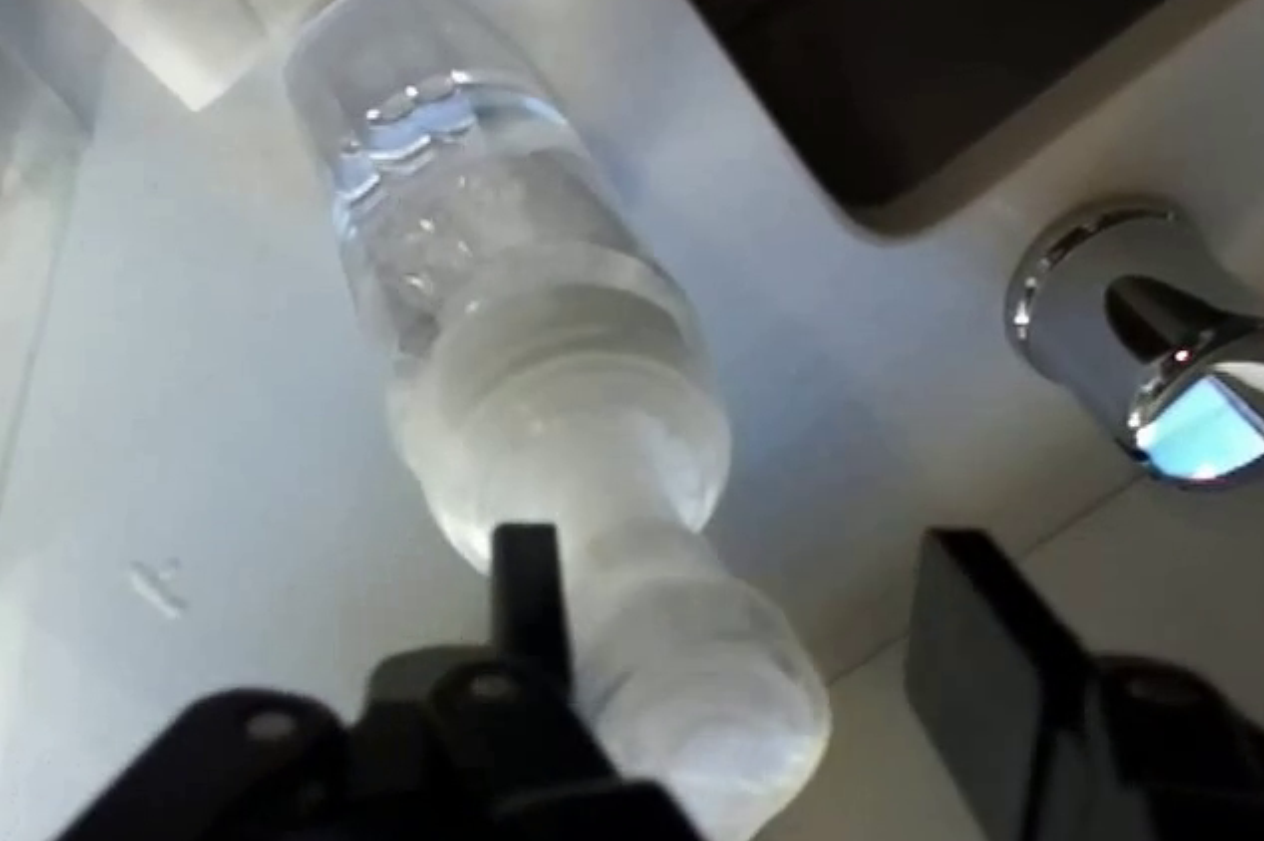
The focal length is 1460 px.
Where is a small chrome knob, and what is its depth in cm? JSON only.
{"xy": [1159, 343], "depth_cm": 29.2}
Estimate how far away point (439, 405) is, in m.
0.196
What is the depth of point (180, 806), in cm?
10.8
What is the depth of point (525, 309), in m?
0.196
